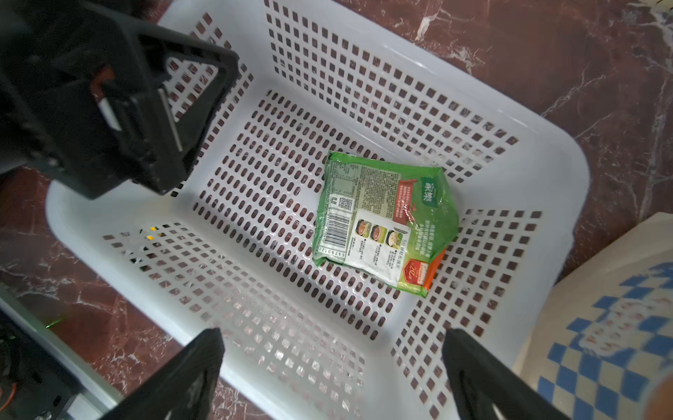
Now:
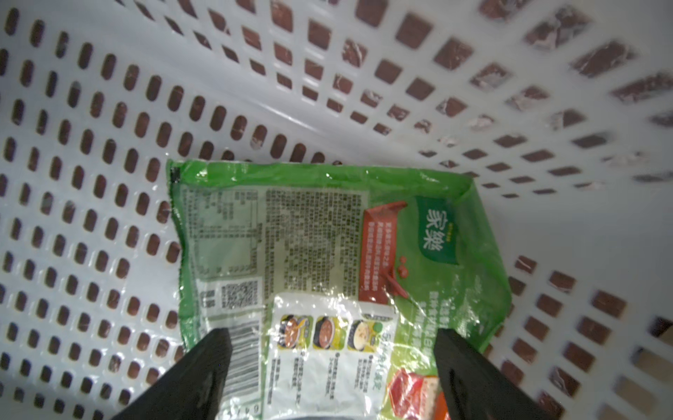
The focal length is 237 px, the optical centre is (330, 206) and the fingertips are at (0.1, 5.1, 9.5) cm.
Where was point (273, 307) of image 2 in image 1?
[356, 214]
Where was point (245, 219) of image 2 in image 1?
[352, 174]
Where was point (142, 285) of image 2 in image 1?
[302, 199]
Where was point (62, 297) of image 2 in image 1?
[271, 198]
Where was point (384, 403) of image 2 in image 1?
[400, 277]
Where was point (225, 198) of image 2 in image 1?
[347, 166]
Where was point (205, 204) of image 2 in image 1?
[339, 166]
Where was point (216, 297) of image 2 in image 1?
[337, 201]
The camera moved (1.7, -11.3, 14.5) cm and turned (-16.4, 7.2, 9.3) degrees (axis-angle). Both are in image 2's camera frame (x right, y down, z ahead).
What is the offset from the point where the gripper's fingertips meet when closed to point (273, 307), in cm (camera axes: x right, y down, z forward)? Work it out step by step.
Match in image 1: (356, 214)
Lens distortion: small
Corrected for the turn = (356, 214) rotated by (16.4, -7.2, -9.3) degrees = (322, 143)
Shift in y = 143 - 307 = -164 px
Pixels from centre = 143 - 206 = -63 px
Depth = (focal length * move down - pixels from centre * move ahead) / shift = (237 * (-11.3) - (-63) * 14.5) / (-164) = (-2678.1 - (-913.5)) / (-164) = -1764.6 / (-164) = 10.8 cm
Right of the camera ~ -2.6 cm
Down from the camera ~ 4.3 cm
From the fingertips = (right, down, depth) - fingertips = (-2.6, 4.3, 10.8) - (0.1, 5.1, 9.5) = (-2.7, -0.8, 1.3) cm
Between the fingers? maybe
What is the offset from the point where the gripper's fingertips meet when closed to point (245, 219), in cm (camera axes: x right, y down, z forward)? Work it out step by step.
Match in image 1: (352, 174)
Lens distortion: small
Corrected for the turn = (352, 174) rotated by (16.4, -7.2, -9.3) degrees = (311, 99)
Shift in y = 99 - 219 = -120 px
Pixels from centre = 99 - 206 = -107 px
Depth = (focal length * move down - pixels from centre * move ahead) / shift = (237 * (-11.3) - (-107) * 14.5) / (-120) = (-2678.1 - (-1551.5)) / (-120) = -1126.6 / (-120) = 9.4 cm
Right of the camera = (x - centre x) * depth / focal length = (245 - 330) * 9.4 / 237 = -3.4 cm
Down from the camera = (y - centre y) * depth / focal length = (219 - 206) * 9.4 / 237 = 0.5 cm
From the fingertips = (right, down, depth) - fingertips = (-3.4, 0.5, 9.4) - (0.1, 5.1, 9.5) = (-3.5, -4.6, -0.1) cm
Between the fingers? no
